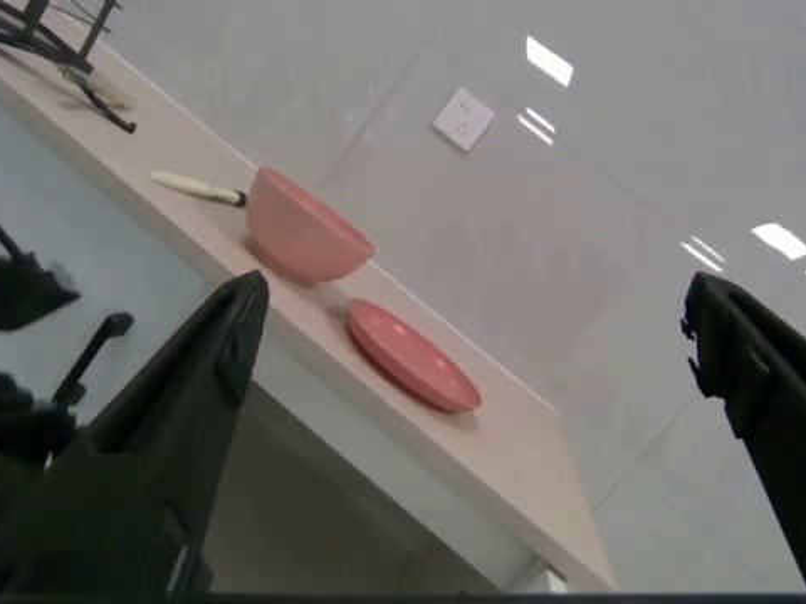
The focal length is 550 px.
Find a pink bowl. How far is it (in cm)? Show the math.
Pixel: (309, 245)
Opposite edges: (248, 196), (345, 274)
Apparent size = sqrt((345 - 248)^2 + (274 - 196)^2) = 124 px
Physical size ≈ 12.0 cm
Distance from the camera = focal length * physical size / apparent size = 550 * 12.0 / 124 = 53.2 cm
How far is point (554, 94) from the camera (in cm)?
96.6
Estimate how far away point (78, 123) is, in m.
0.520
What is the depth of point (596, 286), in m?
0.977
